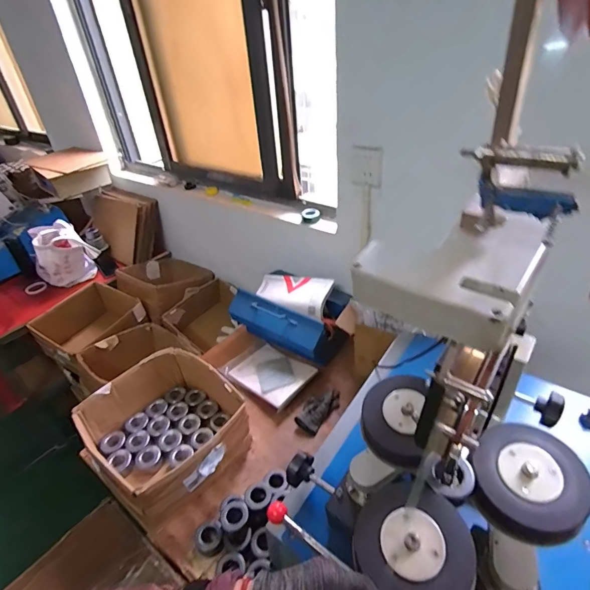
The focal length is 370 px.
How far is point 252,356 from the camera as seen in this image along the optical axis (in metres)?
1.25

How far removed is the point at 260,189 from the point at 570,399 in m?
1.14

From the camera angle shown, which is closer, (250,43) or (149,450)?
(149,450)

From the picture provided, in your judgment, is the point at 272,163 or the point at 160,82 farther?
the point at 160,82

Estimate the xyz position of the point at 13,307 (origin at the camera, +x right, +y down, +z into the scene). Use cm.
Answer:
(-121.0, 5.5, 161.0)

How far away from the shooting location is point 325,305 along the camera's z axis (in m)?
1.16

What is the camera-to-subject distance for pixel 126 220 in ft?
6.05

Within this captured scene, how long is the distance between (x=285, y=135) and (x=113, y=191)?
104.6 centimetres

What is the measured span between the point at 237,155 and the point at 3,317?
1202 mm

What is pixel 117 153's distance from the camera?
6.107 ft

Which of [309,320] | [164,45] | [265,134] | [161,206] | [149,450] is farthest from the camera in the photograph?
[161,206]

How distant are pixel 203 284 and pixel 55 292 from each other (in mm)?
653

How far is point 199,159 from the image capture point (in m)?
1.68

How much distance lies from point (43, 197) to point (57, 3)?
815mm

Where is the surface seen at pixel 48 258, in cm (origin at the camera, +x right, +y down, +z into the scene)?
(-102.9, -15.2, 156.8)

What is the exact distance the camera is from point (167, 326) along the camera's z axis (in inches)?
57.20

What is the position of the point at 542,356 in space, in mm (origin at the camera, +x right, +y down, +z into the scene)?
(590, 148, 896)

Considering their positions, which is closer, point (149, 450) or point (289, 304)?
point (149, 450)

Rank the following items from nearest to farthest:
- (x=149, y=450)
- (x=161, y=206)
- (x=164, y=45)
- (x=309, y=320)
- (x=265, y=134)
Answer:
(x=149, y=450) → (x=309, y=320) → (x=265, y=134) → (x=164, y=45) → (x=161, y=206)

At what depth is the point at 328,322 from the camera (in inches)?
44.41

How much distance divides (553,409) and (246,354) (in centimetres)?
88.9

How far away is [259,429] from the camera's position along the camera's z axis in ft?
3.49

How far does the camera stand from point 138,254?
1.92 m
